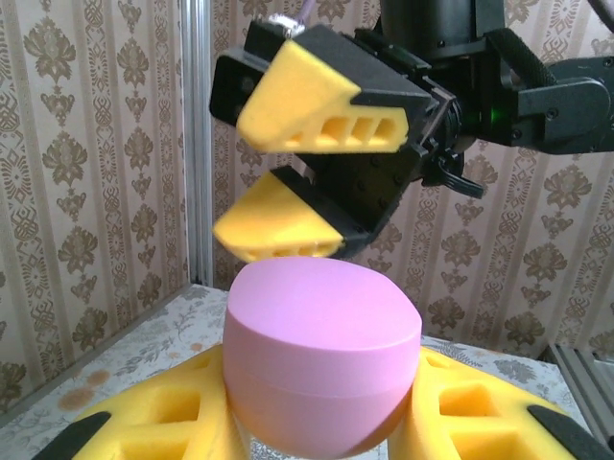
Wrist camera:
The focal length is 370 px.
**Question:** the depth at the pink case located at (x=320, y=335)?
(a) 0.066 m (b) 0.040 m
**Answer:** a

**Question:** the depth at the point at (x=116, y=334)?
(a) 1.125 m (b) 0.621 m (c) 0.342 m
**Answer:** b

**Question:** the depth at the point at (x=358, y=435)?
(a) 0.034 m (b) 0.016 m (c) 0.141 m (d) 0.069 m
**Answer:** d

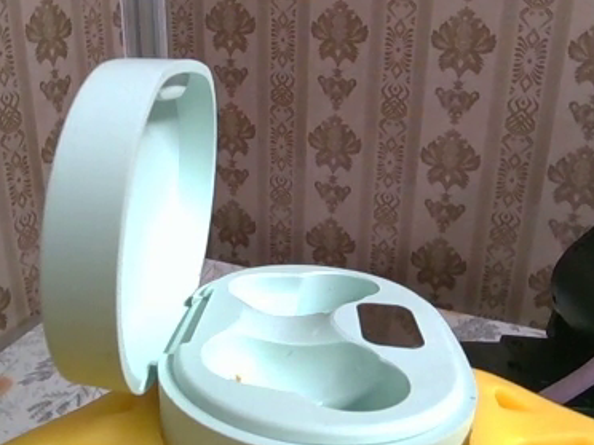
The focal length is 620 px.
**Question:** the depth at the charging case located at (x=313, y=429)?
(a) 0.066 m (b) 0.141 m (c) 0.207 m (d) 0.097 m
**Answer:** a

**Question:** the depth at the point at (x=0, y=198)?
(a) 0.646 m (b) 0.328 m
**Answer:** a

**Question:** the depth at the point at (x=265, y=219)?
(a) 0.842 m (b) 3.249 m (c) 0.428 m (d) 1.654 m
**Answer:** a

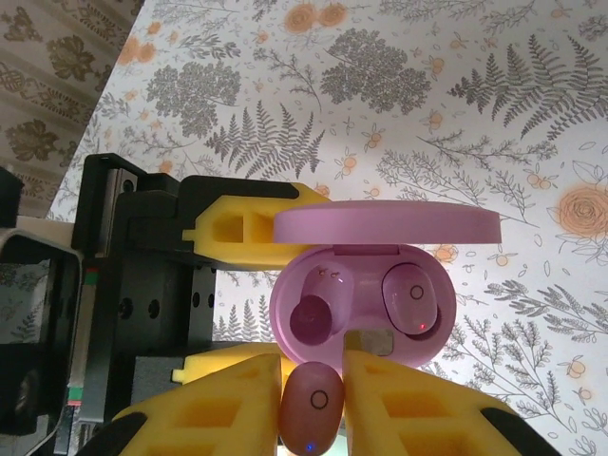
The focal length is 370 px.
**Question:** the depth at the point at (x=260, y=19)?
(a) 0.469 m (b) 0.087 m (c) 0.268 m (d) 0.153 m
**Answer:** a

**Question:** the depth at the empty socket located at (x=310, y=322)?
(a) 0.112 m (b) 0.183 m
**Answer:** a

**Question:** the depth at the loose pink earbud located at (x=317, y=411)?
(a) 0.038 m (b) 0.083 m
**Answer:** b

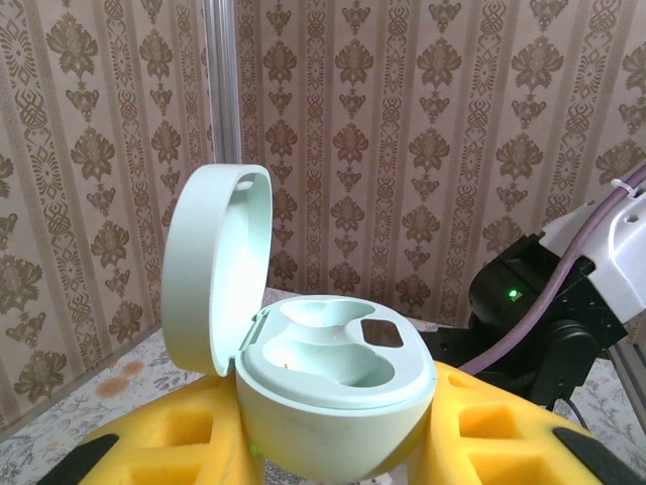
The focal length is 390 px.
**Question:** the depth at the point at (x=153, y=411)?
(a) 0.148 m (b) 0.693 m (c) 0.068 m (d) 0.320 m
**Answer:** c

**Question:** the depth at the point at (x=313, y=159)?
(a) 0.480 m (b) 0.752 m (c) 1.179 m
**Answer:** b

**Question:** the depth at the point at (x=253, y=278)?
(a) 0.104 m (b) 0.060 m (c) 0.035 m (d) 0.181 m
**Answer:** a

